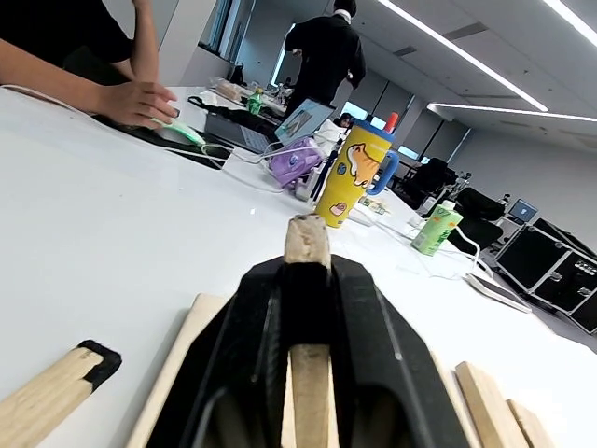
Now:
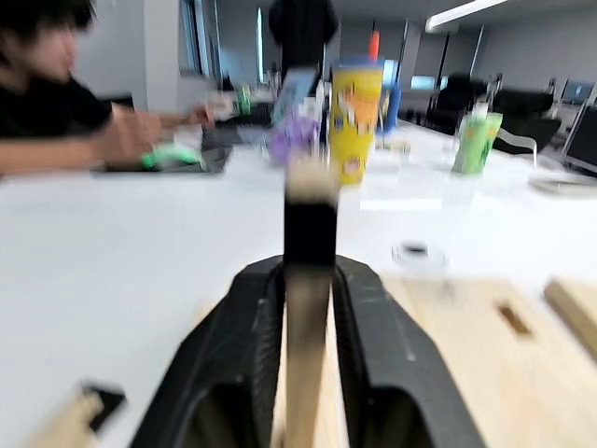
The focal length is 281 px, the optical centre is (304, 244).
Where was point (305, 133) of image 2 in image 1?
[308, 164]
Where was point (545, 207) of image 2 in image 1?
[471, 301]
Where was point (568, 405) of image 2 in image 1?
out of view
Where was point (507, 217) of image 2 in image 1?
[442, 300]
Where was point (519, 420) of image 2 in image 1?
out of view
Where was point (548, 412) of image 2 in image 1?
out of view
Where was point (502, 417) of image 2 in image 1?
out of view
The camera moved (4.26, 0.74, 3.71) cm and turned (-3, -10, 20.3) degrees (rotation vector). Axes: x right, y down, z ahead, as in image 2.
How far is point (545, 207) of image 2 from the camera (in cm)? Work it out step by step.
In image 1: (471, 301)
Lens distortion: small
Corrected for the turn = (471, 301) rotated by (3, 10, -20.3) degrees = (553, 214)
Parallax in x = 553 - 545 = 8 px, too small to triangulate
Estimated depth ≈ 41.6 cm
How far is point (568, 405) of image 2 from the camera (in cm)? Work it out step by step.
In image 1: out of view, so can't triangulate
Estimated depth ≈ 13.3 cm
